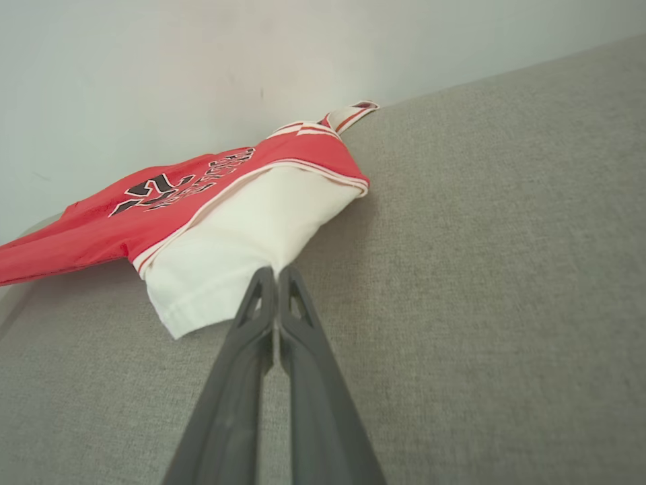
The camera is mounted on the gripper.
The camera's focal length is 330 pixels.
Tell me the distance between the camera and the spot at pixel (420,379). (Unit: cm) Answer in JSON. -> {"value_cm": 13.6}
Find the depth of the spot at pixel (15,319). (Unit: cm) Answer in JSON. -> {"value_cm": 28.1}
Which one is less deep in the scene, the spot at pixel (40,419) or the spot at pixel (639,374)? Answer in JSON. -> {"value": "spot at pixel (639,374)"}
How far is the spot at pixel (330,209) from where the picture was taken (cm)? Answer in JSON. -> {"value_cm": 17.1}
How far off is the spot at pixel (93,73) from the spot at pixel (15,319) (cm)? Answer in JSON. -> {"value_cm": 41.0}
